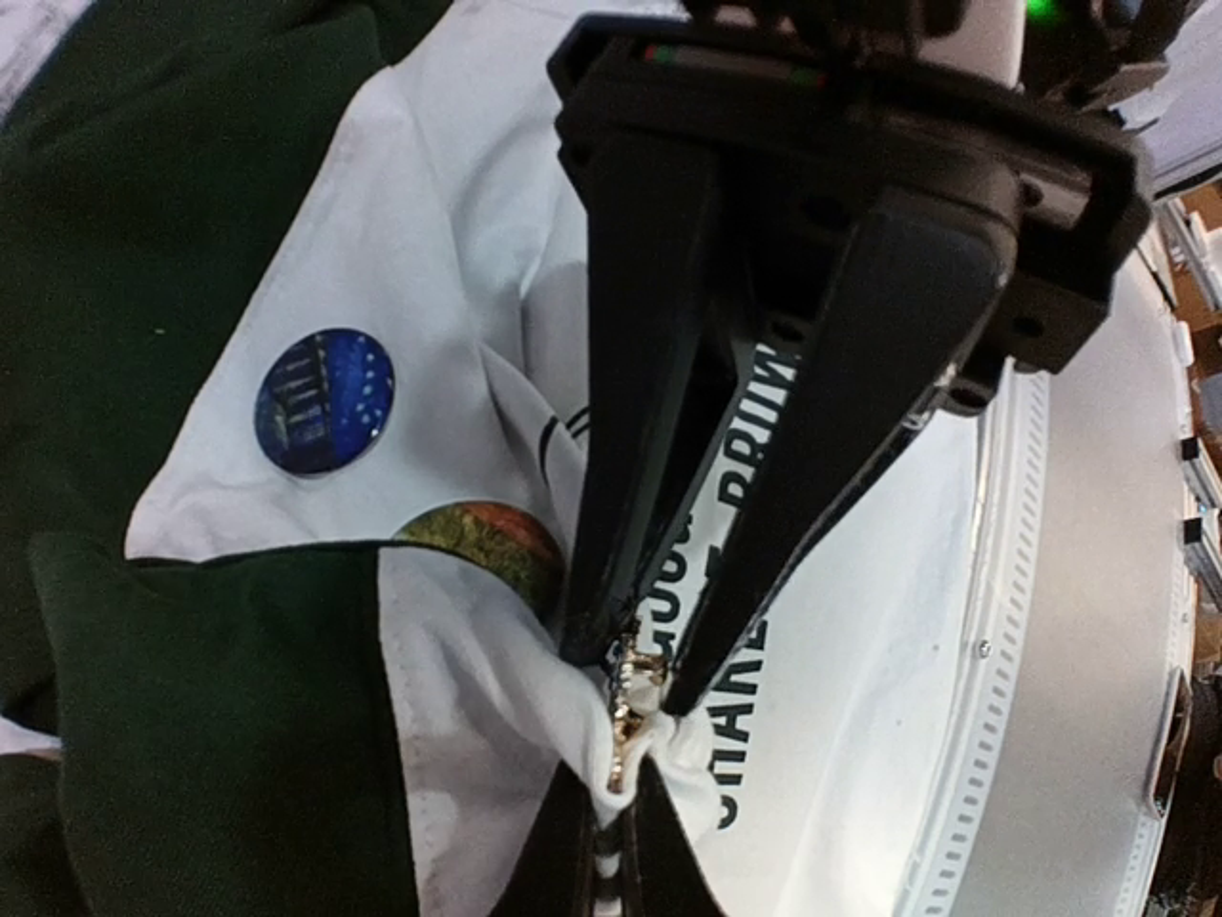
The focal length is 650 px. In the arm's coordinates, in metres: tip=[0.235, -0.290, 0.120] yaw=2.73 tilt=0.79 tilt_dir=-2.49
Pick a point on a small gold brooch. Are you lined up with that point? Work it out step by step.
Small gold brooch: pixel (625, 723)
Spot straight below the gripper: (458, 697)
Gap right in the picture ~ -0.001 m
Gap up in the picture ~ 0.012 m, ignoring height (the point only appears below the landing spot because of the viewpoint)
Picture right, in the arm's axes = (cos(yaw), sin(yaw)) = (cos(2.73), sin(2.73)) = (-0.916, 0.400)
Picture up, in the arm's axes = (-sin(yaw), cos(yaw)) = (-0.400, -0.916)
Move = gap right * picture right + gap up * picture up = -0.001 * (-0.916, 0.400) + 0.012 * (-0.400, -0.916) = (-0.004, -0.011) m
New position = tip + move = (0.235, -0.290) + (-0.004, -0.011) = (0.231, -0.301) m
Distance to move = sqrt((-0.004)**2 + (-0.011)**2) = 0.012 m
Lined up (within 0.02 m)? 0.012 < 0.02, so yes
